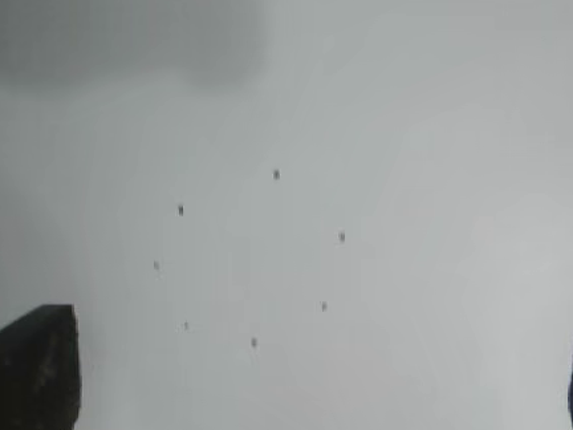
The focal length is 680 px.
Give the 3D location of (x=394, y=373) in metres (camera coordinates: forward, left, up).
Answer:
(0.318, -0.050, -0.074)

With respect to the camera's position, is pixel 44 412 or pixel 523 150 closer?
pixel 44 412

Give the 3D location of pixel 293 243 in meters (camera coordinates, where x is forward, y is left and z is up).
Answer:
(0.310, -0.003, -0.013)

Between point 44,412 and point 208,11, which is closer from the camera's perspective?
point 44,412

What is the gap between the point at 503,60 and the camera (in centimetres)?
29.3

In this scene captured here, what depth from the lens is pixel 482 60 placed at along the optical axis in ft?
0.962

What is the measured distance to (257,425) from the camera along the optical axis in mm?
325

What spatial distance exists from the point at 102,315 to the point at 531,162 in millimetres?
206

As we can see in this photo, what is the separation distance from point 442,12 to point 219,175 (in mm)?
122

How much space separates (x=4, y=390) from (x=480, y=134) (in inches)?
9.58

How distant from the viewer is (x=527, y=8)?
0.289m

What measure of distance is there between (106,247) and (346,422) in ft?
0.450

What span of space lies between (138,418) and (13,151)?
134 mm

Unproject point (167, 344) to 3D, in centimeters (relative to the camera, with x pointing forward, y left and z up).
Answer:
(32.0, 5.4, -5.9)

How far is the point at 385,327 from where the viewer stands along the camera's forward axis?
12.39 inches

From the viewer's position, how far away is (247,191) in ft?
1.008

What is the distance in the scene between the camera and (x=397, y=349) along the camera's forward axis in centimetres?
31.6

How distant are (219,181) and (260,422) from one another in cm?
11.5

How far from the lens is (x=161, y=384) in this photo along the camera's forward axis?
12.75 inches

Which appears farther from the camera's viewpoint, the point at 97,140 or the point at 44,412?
the point at 97,140

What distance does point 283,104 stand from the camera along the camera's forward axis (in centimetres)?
30.0
